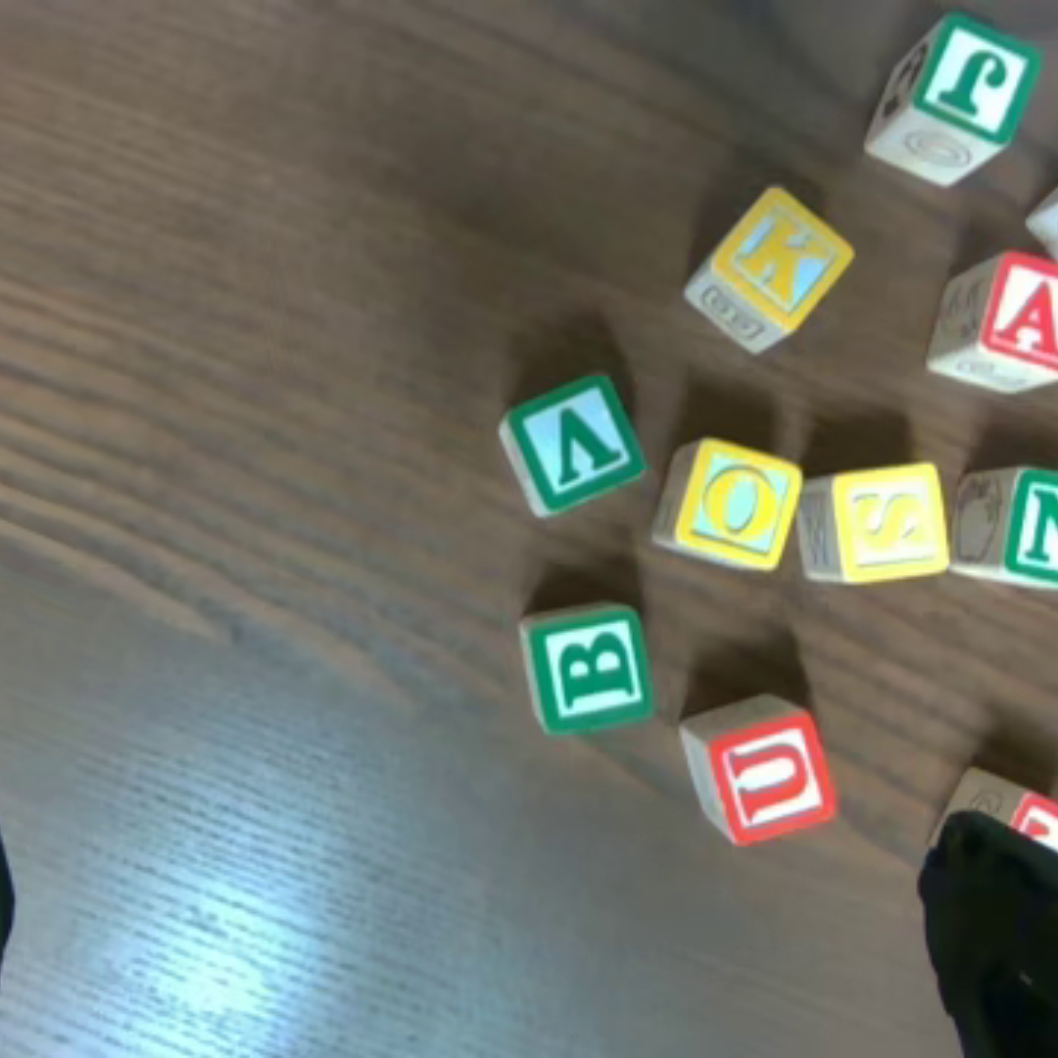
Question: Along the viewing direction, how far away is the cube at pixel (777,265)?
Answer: Around 26.1 cm.

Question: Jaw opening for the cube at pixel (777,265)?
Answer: Around 3.8 cm.

